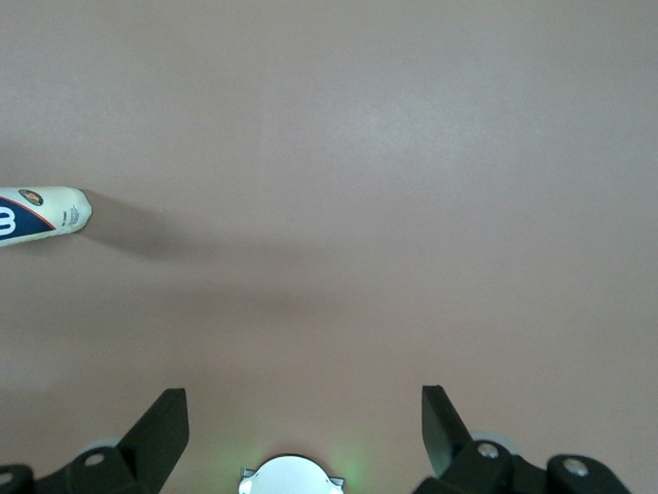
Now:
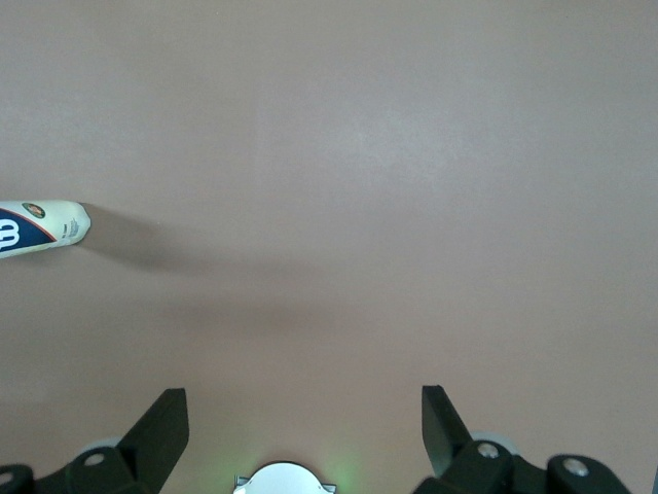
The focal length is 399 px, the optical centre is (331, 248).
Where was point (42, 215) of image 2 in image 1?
[40, 202]
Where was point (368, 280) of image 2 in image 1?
[379, 271]
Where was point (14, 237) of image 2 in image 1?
[10, 225]
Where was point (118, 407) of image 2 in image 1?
[123, 397]
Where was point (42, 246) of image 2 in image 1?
[41, 234]
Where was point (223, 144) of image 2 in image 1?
[228, 128]
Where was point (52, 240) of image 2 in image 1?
[51, 228]
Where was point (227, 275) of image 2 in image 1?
[233, 264]
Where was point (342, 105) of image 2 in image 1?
[353, 86]
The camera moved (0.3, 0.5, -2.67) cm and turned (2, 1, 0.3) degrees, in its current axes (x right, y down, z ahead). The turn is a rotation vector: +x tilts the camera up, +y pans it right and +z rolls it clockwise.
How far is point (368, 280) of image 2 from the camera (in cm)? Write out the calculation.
Same point in image 1: (379, 271)
Lens distortion: small
Corrected for the turn = (379, 271) rotated by (-2, -1, -0.3) degrees = (372, 285)
Shift in y = 285 - 280 = 5 px, too small to triangulate
Depth by eye ≈ 67.2 cm
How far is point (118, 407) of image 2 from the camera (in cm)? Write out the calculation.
Same point in image 1: (123, 397)
Lens distortion: small
Corrected for the turn = (123, 397) rotated by (-2, -1, -0.3) degrees = (112, 416)
Shift in y = 416 - 407 = 9 px, too small to triangulate
Depth by eye ≈ 70.3 cm
